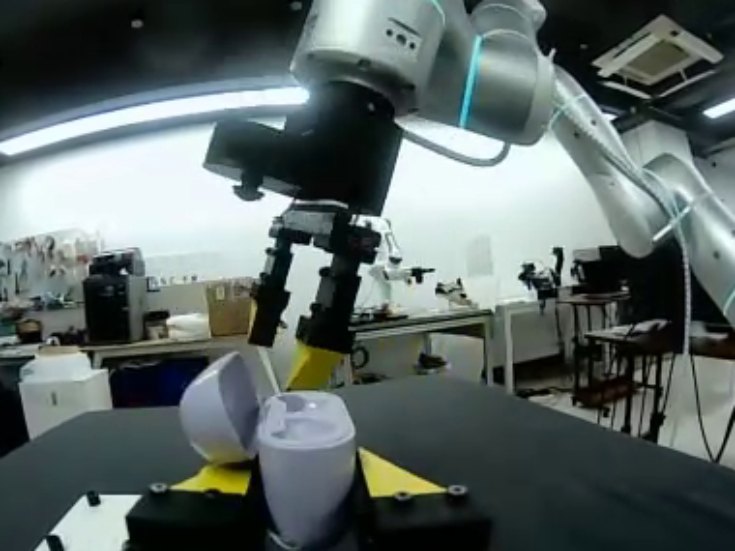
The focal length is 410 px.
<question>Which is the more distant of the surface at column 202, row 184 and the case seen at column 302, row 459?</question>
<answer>the surface at column 202, row 184</answer>
